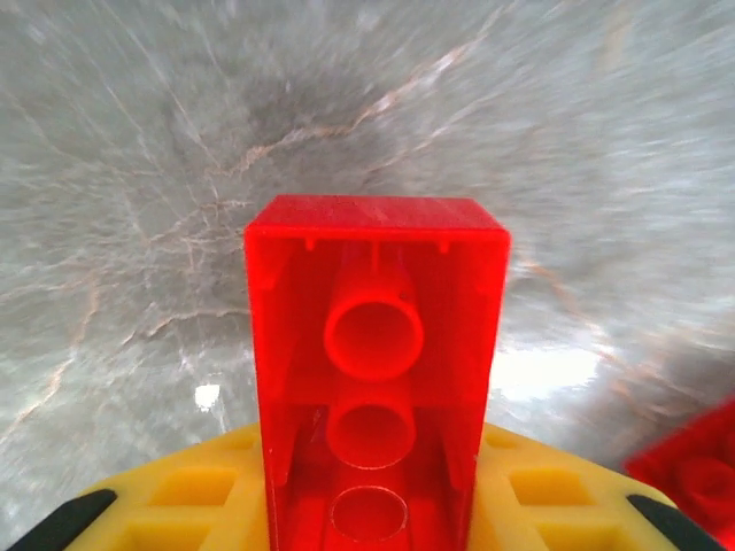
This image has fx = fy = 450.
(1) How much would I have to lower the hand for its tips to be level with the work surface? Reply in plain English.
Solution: The tips are 2.9 centimetres up.
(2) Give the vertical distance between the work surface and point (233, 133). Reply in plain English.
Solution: Its height is 0.0 centimetres.
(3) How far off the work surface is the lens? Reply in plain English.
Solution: It's 10.6 centimetres up.
